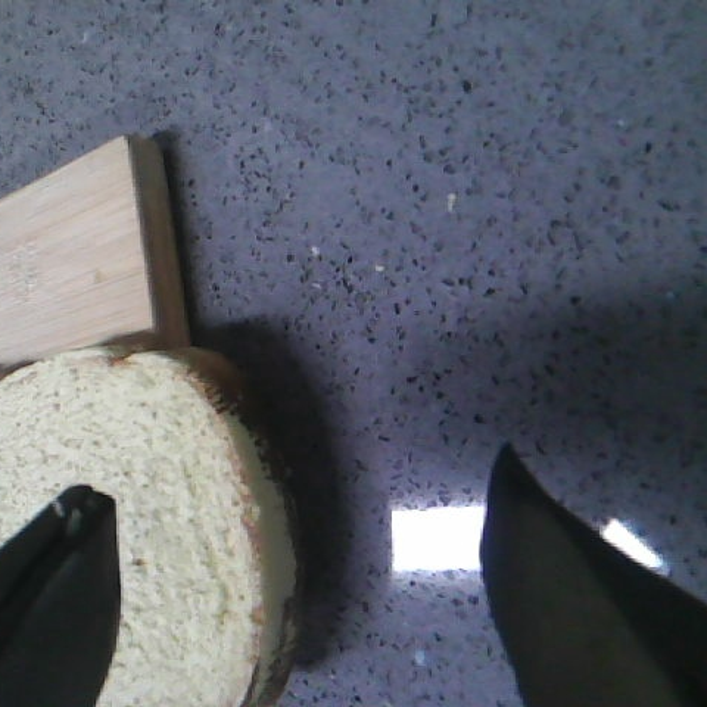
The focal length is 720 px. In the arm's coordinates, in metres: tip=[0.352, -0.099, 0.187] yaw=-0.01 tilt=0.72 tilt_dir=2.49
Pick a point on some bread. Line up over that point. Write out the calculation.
Bread: at (145, 427)
Spot straight below the gripper: (483, 471)
Error right in the image ≈ -0.083 m
Error up in the image ≈ 0.011 m
Image right, in the arm's axes = (cos(yaw), sin(yaw)) = (cos(-0.01), sin(-0.01)) = (1.000, -0.010)
Image up, in the arm's axes = (-sin(yaw), cos(yaw)) = (0.010, 1.000)
Move = error right × image right + error up × image up = -0.083 × (1.000, -0.010) + 0.011 × (0.010, 1.000) = (-0.083, 0.012) m
Target = tip + move = (0.352, -0.099) + (-0.083, 0.012) = (0.269, -0.087) m
Length of the move = √((-0.083)² + 0.012²) = 0.084 m
Lined up before moving (within 0.02 m)? 0.084 ≥ 0.02, so no
